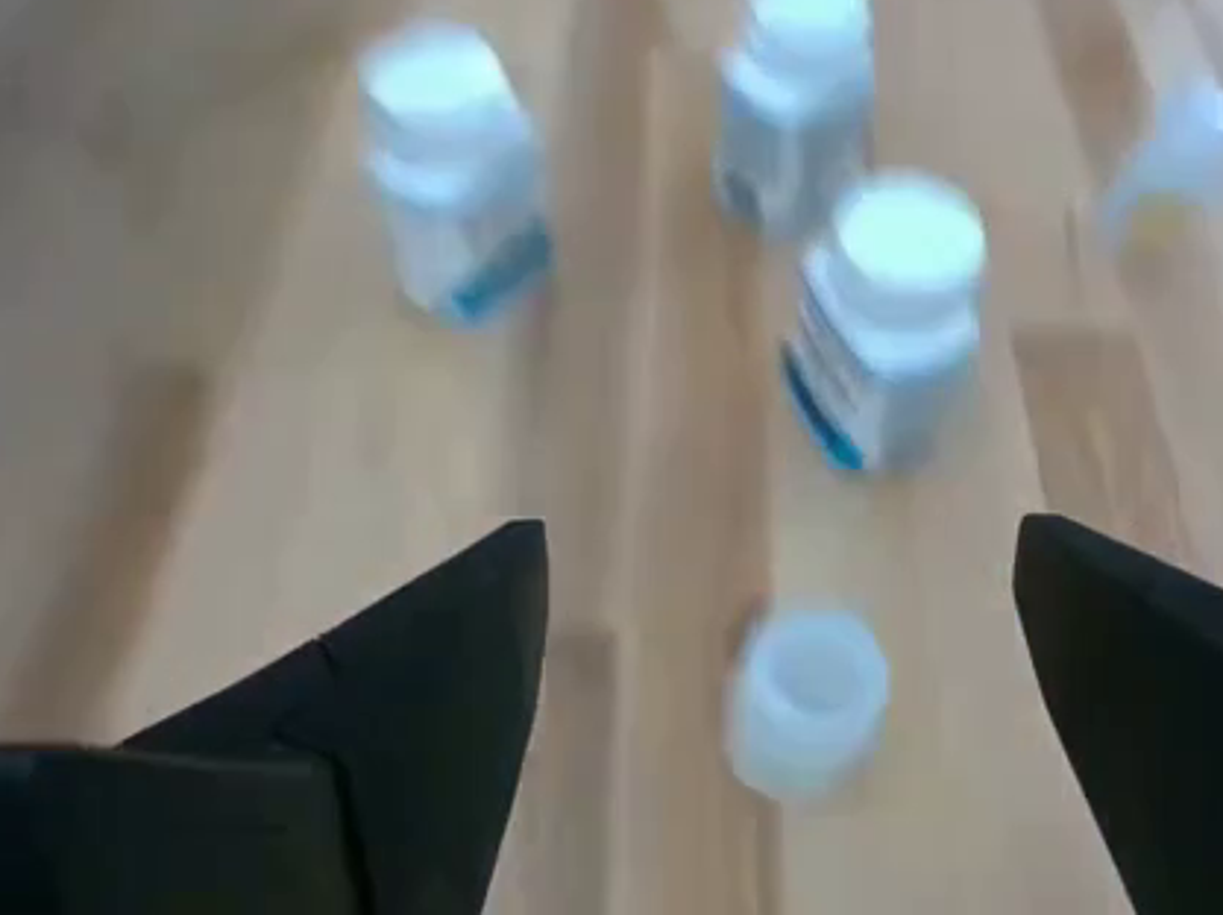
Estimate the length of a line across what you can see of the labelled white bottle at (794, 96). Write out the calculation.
True size ≈ 5.2 cm
Opposite edges: (723, 90), (872, 103)
Size in the image = √((872 - 723)² + (103 - 90)²) = 150 px
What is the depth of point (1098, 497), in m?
0.300
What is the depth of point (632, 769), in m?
0.247
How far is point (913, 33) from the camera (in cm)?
43.2
